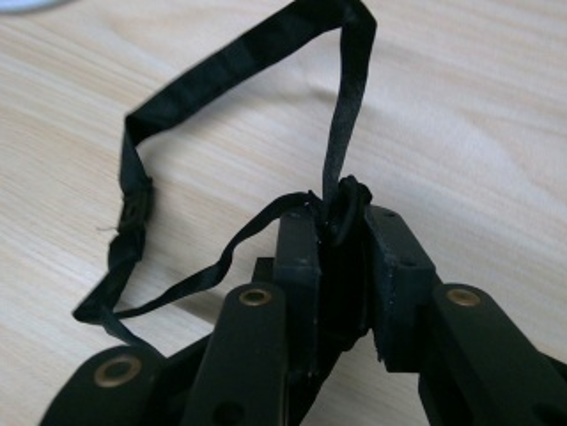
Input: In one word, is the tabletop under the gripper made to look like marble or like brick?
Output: Wood
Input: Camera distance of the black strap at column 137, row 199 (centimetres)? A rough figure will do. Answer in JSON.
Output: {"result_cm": 16}
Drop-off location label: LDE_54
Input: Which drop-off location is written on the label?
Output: The drop-off location is LDE_54.
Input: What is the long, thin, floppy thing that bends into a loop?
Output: A fabric strap
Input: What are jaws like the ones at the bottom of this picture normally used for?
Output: Gripping and holding objects
